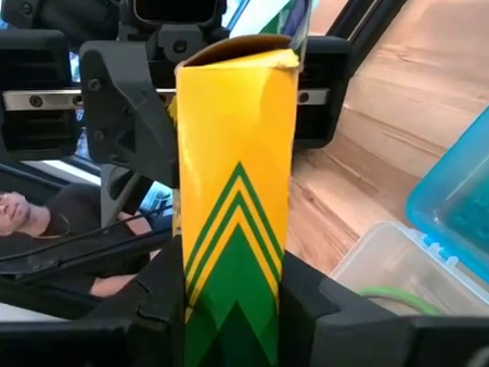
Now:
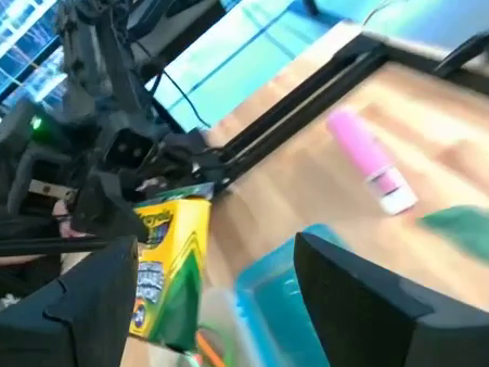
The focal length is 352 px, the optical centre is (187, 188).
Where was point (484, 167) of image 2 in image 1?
out of view
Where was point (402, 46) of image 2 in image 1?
out of view
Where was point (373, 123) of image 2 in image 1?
out of view
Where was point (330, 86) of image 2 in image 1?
out of view
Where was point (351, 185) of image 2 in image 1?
out of view
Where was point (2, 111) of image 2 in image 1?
[74, 159]
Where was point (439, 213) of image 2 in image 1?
out of view
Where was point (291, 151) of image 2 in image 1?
[413, 16]
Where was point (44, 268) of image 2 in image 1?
hidden
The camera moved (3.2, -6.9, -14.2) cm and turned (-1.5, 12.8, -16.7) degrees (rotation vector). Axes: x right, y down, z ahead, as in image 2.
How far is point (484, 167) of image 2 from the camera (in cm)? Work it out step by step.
In image 1: out of view, so can't triangulate
Depth: about 36.6 cm
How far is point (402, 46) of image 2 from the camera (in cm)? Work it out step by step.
In image 1: out of view, so can't triangulate
Depth: about 51.4 cm
